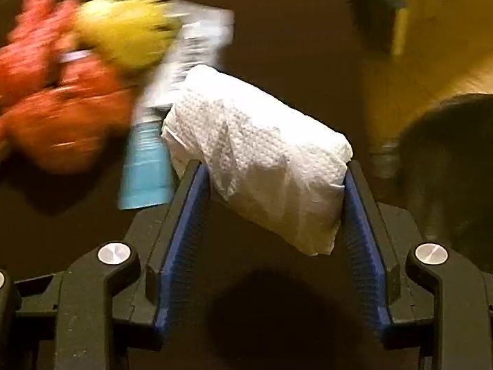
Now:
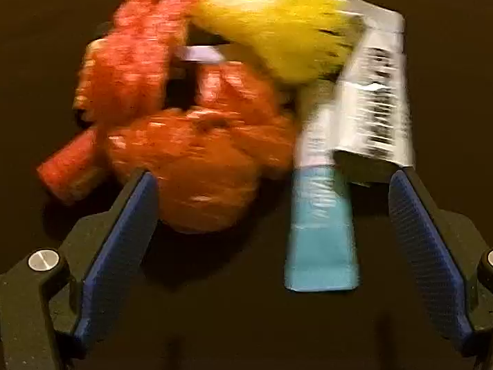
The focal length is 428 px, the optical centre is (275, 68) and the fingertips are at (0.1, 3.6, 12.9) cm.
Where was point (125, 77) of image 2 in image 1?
[14, 70]
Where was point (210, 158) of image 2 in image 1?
[65, 117]
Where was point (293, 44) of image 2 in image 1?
[129, 39]
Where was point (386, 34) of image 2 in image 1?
[208, 26]
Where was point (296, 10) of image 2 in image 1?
[130, 15]
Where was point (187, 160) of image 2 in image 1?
[50, 119]
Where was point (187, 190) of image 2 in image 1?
[50, 140]
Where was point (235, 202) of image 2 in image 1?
[87, 148]
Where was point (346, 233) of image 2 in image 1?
[163, 166]
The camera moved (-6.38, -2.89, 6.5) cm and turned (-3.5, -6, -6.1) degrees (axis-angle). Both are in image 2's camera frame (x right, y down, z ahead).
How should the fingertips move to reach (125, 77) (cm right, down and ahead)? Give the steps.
In image 1: (14, 70)
Lens distortion: too large to triangulate
Estimated depth ≈ 14.9 cm
Right of the camera ≈ -5.5 cm
Down from the camera ≈ 0.3 cm
Offset = (right, down, depth) - fingertips = (-5.5, 0.3, 14.9) - (0.1, 3.6, 12.9) = (-5.6, -3.3, 2.0) cm
Between the fingers? no
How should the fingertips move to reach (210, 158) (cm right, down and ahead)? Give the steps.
In image 1: (65, 117)
Lens distortion: too large to triangulate
Estimated depth ≈ 14.2 cm
Right of the camera = (x - centre x) · depth / focal length = (210 - 275) · 14.2 / 428 = -2.2 cm
Down from the camera = (y - centre y) · depth / focal length = (158 - 68) · 14.2 / 428 = 3.0 cm
Offset = (right, down, depth) - fingertips = (-2.2, 3.0, 14.2) - (0.1, 3.6, 12.9) = (-2.3, -0.6, 1.3) cm
Between the fingers? maybe
